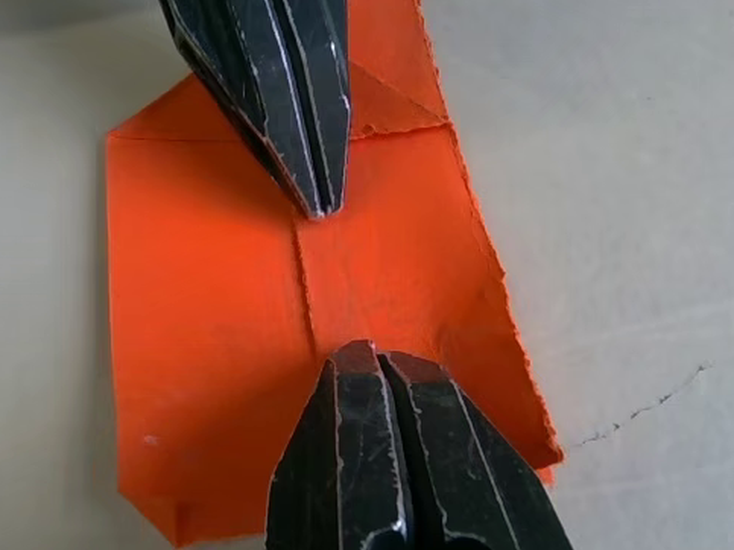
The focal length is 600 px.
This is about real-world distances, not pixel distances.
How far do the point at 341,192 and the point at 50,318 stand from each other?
0.057 meters

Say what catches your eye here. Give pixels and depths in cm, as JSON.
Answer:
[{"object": "paper", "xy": [202, 342], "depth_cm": 10.3}]

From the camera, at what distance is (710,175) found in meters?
0.135

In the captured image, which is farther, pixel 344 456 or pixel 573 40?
pixel 573 40

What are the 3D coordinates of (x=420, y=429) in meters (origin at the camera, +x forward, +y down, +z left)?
(0.071, 0.019, -0.006)

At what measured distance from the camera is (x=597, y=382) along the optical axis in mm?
110

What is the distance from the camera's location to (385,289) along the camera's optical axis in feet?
0.367

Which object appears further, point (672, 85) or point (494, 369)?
point (672, 85)

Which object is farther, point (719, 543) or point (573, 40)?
point (573, 40)

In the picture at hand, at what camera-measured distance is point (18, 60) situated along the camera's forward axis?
0.401ft

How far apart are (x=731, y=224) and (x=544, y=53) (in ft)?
0.185

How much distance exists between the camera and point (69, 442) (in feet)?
0.307

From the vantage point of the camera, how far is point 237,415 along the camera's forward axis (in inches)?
3.85

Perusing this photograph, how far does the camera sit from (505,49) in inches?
5.59

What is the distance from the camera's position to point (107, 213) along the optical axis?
0.111 meters

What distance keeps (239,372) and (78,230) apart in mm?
42

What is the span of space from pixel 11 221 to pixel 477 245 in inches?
3.50

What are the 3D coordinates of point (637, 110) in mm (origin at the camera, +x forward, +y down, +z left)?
(141, -38, -62)
